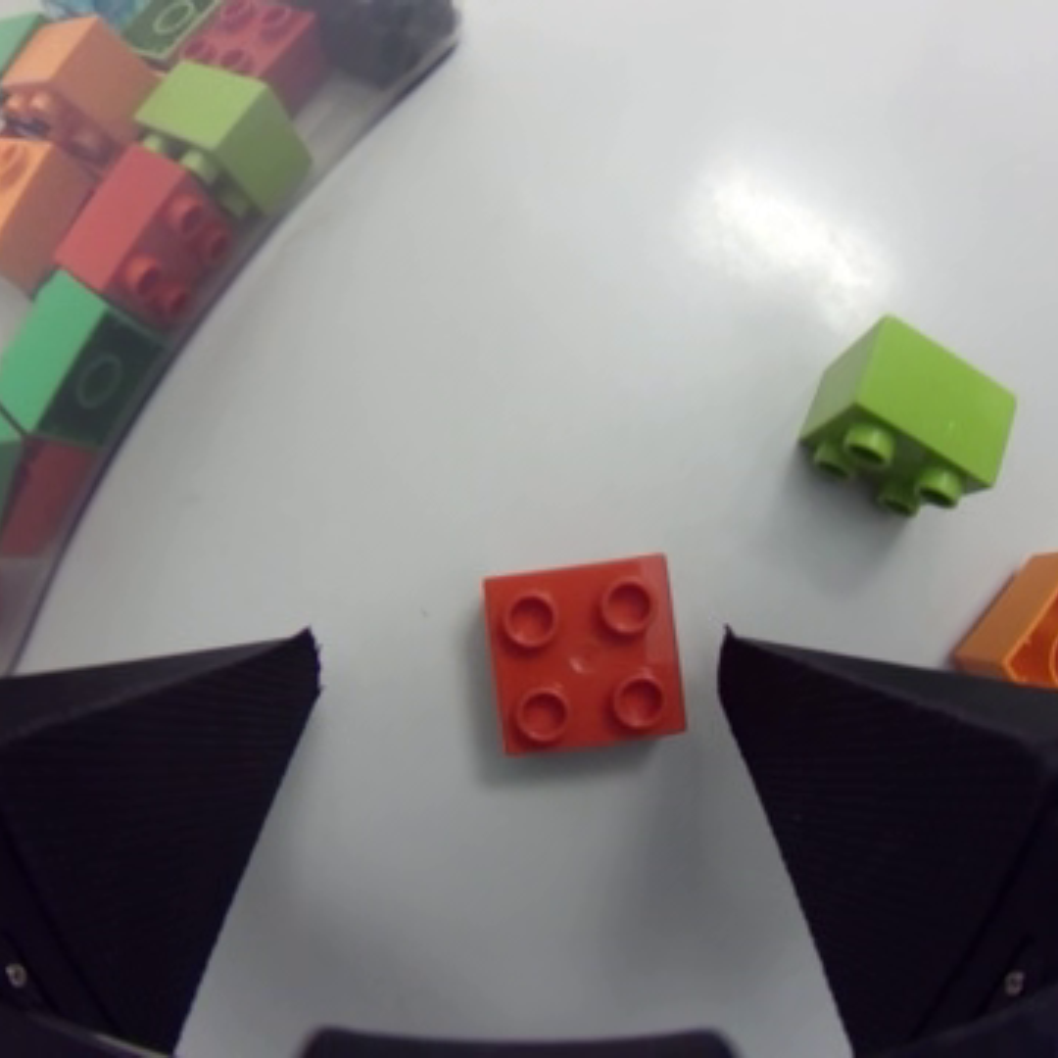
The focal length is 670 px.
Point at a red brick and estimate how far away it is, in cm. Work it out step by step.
Position in the image: (589, 653)
Endpoints: (490, 668), (674, 644)
Size in pixels = √((674 − 490)² + (668 − 644)²) = 186 px
Actual size ≈ 3.1 cm
Depth = focal length × actual size ÷ size in pixels = 670 × 3.1 ÷ 186 = 11.2 cm
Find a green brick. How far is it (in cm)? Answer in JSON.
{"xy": [912, 415], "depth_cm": 9.8}
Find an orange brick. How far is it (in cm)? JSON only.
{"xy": [1044, 624], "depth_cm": 10.4}
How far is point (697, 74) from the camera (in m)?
0.145
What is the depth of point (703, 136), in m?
0.142
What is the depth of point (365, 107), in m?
0.141
